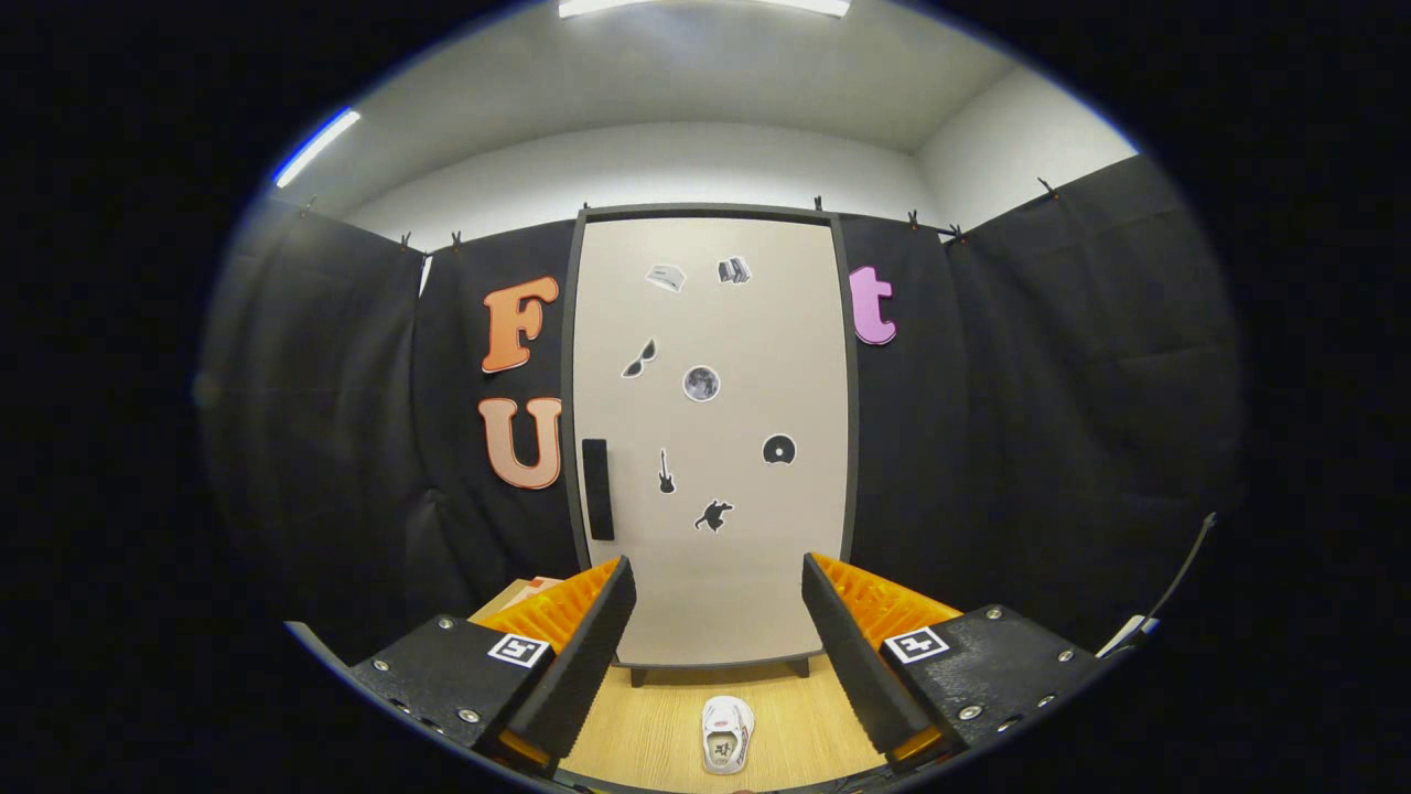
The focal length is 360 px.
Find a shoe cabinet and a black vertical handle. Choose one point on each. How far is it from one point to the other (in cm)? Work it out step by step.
Shoe cabinet: at (711, 441), depth ≈ 41.7 cm
Black vertical handle: at (596, 489), depth ≈ 39.3 cm
Offset across the image ≈ 14.6 cm
Depth offset = 41.7 - 39.3 = 2.4 cm
Straight-line distance = sqrt(offset across the image^2 + depth offset^2) = sqrt(14.6^2 + 2.4^2) = 14.8 cm
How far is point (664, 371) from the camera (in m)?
0.411
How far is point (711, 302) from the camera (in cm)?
41.2
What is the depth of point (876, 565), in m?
1.068
